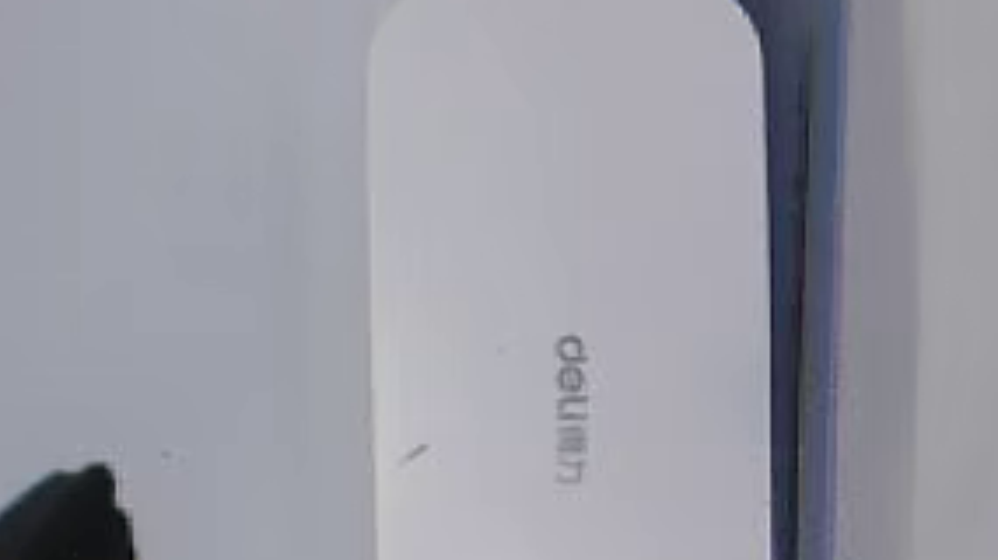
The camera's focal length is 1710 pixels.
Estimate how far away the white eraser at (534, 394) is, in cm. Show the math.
True size ≈ 6.1 cm
Edge pixels: (376, 397), (768, 390)
Size in pixels = √((768 - 376)² + (397 - 390)²) = 392 px
Distance from the camera = focal length · true size / size in pixels = 1710 · 6.1 / 392 = 26.6 cm
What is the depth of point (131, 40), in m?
0.293
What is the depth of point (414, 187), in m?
0.267
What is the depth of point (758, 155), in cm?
26.8
